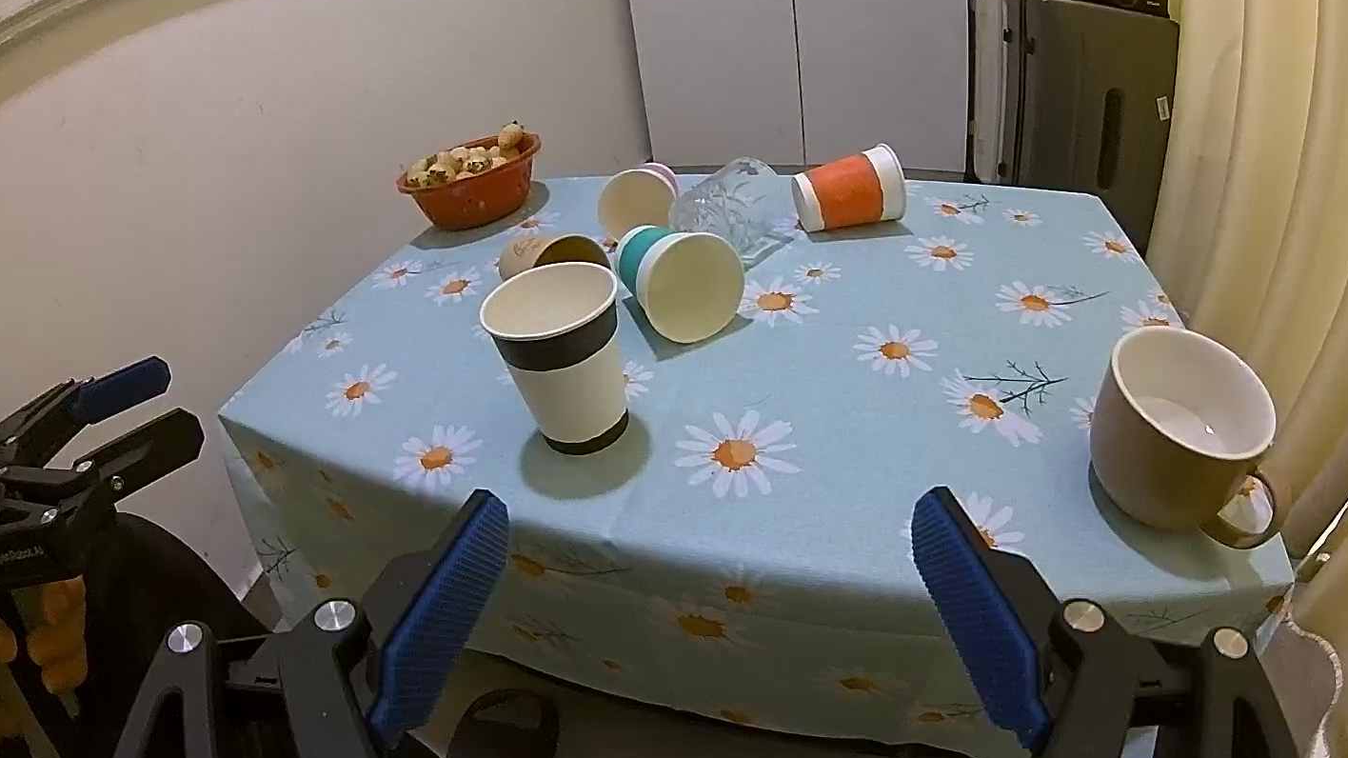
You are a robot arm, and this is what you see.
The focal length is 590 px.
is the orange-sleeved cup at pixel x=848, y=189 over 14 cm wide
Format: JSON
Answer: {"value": false}
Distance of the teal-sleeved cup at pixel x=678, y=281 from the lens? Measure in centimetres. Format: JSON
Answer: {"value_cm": 37.9}
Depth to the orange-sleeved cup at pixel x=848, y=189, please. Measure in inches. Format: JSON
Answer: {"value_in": 19.1}
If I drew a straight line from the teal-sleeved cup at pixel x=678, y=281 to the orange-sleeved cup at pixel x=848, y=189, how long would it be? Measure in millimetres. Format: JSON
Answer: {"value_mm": 201}
